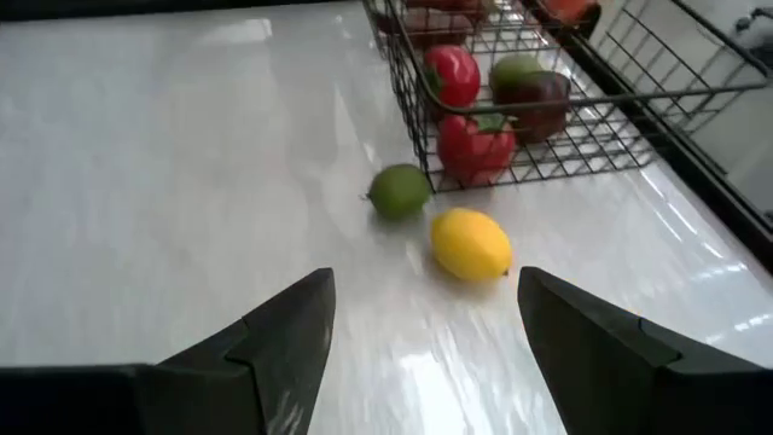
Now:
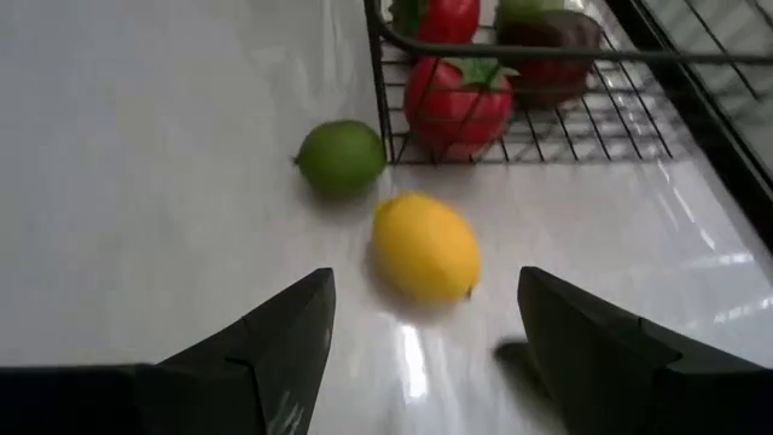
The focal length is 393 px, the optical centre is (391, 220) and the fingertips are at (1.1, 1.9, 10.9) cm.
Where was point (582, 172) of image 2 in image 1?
[574, 183]
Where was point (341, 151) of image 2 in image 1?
[399, 186]
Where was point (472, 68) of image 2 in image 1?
[483, 117]
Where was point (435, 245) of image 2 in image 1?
[478, 239]
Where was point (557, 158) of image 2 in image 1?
[553, 176]
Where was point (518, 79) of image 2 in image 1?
[517, 122]
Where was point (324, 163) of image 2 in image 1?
[388, 195]
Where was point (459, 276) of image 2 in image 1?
[496, 261]
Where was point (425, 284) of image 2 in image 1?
[474, 266]
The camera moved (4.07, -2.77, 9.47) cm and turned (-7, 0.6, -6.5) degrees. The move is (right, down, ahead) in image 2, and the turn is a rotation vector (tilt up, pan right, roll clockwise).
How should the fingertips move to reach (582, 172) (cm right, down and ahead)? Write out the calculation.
In image 1: (574, 183)
Lens distortion: small, but there's too little parallax to triangulate reliably
Depth ≈ 30.4 cm
Right of the camera ≈ 14.9 cm
Down from the camera ≈ -3.8 cm
Offset = (right, down, depth) - fingertips = (14.9, -3.8, 30.4) - (1.1, 1.9, 10.9) = (13.8, -5.7, 19.5) cm
Is that point where the fingertips would close? no
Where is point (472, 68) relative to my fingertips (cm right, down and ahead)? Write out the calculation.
In image 1: (483, 117)
Lens distortion: small
With the camera's turn undone = (483, 117) rotated by (7, -0.6, 6.5) degrees = (496, 76)
Shift in x = 496 - 472 = 24 px
Pixels from centre = 496 - 391 = 105 px
Depth = (focal length * move right - pixels from centre * move ahead) / shift = (393 * 4.07 - 105 * 9.47) / 24 = (1599.51 - 994.35) / 24 = 605.16 / 24 = 25.2 cm
Right of the camera = (x - centre x) * depth / focal length = (472 - 391) * 25.2 / 393 = 5.2 cm
Down from the camera = (y - centre y) * depth / focal length = (68 - 220) * 25.2 / 393 = -9.7 cm
Offset = (right, down, depth) - fingertips = (5.2, -9.7, 25.2) - (1.1, 1.9, 10.9) = (4.1, -11.6, 14.3) cm
Is that point where the fingertips would close? no
